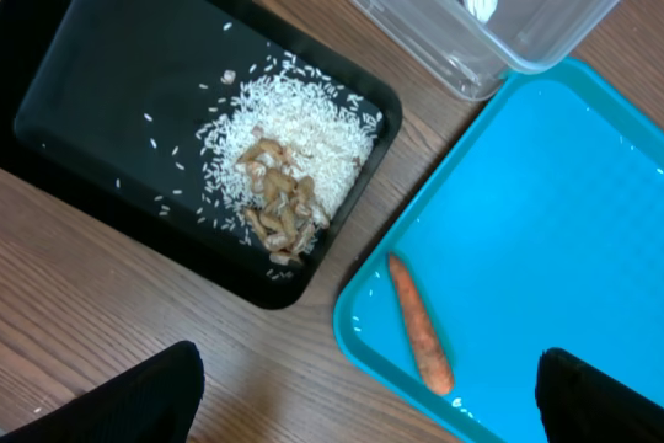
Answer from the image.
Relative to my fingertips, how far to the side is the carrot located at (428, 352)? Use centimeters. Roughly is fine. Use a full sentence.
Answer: The lateral move that lines the hand up with the carrot located at (428, 352) is 5 cm right.
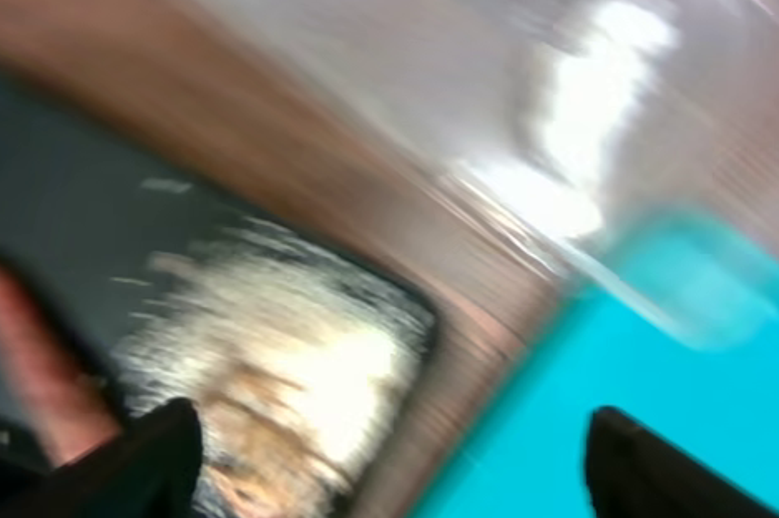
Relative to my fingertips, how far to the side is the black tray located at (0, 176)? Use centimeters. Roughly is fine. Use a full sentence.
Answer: The lateral move that lines the hand up with the black tray located at (0, 176) is 18 cm left.
